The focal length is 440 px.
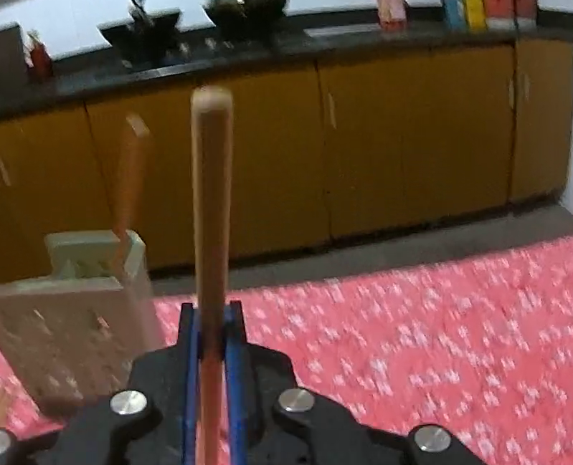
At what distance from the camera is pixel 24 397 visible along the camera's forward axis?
33.7 centimetres

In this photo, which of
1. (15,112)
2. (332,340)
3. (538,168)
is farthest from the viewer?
(538,168)

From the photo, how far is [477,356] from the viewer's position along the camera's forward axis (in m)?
0.360

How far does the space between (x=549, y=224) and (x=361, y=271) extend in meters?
0.916

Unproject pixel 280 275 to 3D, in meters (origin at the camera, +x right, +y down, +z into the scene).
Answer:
(-0.019, 0.154, 1.579)

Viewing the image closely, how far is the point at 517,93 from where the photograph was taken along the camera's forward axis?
58.39 inches

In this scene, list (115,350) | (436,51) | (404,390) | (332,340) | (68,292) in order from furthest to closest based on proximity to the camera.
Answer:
(436,51)
(332,340)
(404,390)
(115,350)
(68,292)

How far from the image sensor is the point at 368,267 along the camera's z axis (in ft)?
5.181

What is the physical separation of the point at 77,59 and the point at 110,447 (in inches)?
77.40

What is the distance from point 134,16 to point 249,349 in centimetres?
151.4

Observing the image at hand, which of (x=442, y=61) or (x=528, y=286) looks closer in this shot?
(x=528, y=286)

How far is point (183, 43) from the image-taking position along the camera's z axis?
163.1 cm

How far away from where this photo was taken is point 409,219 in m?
1.664

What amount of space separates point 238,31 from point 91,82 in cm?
56.2

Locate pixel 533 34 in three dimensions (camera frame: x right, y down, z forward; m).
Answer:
(0.998, -0.733, 1.399)

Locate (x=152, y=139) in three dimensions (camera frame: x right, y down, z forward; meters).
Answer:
(-0.426, -0.299, 1.343)

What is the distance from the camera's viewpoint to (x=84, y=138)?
4.253ft

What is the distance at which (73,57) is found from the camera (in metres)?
1.639

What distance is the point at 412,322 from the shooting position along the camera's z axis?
1.347 feet

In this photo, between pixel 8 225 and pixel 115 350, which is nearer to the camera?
pixel 115 350

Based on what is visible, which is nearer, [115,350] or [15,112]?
[115,350]

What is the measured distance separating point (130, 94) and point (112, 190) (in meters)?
0.337

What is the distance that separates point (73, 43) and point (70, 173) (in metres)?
0.718
